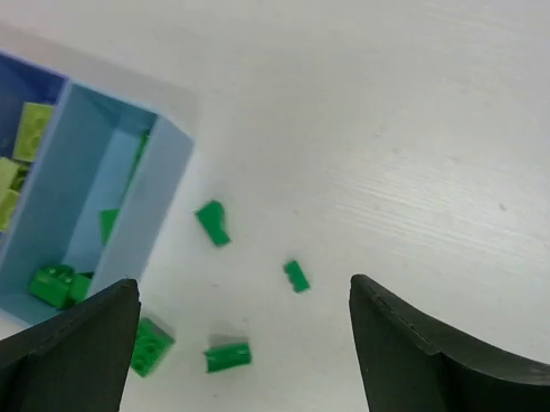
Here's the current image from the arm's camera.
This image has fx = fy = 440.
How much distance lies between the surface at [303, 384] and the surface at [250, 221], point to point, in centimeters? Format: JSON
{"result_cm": 12.8}
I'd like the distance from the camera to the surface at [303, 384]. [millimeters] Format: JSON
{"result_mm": 321}
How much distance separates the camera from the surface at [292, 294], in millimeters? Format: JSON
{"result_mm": 330}
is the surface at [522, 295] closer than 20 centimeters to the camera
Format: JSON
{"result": false}
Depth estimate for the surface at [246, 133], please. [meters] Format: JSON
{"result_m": 0.350}
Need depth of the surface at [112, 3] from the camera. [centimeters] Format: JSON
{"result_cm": 38.1}
